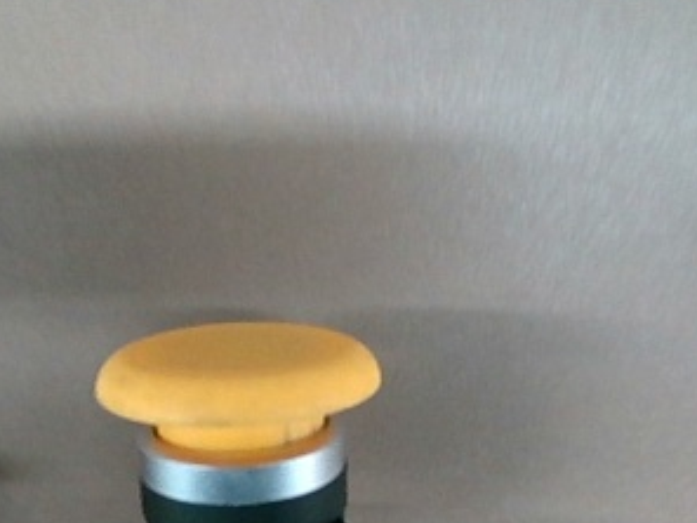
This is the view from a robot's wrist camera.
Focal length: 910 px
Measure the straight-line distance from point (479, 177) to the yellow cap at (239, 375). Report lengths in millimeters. Around 64 mm.
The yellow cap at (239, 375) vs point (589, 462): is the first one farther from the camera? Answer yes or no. No.
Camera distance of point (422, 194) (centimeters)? 16.9 cm, roughly.
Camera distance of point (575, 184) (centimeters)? The camera is 16.9 cm from point (575, 184).
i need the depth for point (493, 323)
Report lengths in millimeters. Depth: 171 mm.
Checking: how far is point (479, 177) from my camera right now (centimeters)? It's 16.8 cm away.
